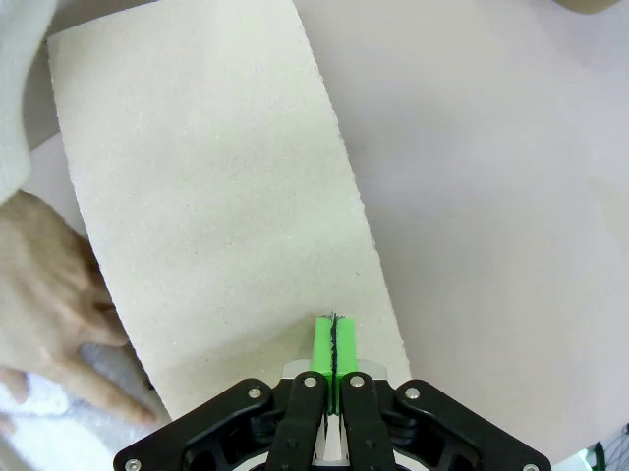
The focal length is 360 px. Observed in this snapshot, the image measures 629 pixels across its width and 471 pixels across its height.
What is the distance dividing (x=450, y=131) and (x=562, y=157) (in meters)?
0.091

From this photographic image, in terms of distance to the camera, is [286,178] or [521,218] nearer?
[286,178]

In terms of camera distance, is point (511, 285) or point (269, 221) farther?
point (511, 285)

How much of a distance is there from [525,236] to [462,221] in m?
0.051

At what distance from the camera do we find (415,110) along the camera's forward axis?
0.682ft

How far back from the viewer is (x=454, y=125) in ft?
0.683

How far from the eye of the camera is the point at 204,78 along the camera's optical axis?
0.128 meters

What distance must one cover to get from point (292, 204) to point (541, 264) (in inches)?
7.59

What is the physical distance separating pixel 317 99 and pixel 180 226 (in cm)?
7.6

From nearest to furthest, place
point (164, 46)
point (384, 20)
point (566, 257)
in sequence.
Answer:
point (164, 46), point (384, 20), point (566, 257)

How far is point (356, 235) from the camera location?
14.8 cm

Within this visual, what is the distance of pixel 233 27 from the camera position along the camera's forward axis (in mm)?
127

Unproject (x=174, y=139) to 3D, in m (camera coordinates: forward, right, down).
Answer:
(0.129, -0.056, -0.041)

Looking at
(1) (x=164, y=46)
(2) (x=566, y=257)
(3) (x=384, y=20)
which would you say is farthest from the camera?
(2) (x=566, y=257)

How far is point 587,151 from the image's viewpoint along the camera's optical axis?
0.204 metres

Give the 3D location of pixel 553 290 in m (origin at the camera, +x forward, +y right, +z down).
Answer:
(0.225, 0.180, 0.036)

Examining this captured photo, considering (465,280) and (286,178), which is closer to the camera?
(286,178)

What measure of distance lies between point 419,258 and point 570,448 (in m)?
0.281

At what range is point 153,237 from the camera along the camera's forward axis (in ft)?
0.436

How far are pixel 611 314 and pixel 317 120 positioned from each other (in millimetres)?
291

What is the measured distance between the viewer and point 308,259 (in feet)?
0.479

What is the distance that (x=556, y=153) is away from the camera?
206mm

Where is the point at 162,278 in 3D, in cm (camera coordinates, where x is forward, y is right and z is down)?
(13.6, -6.2, 1.4)
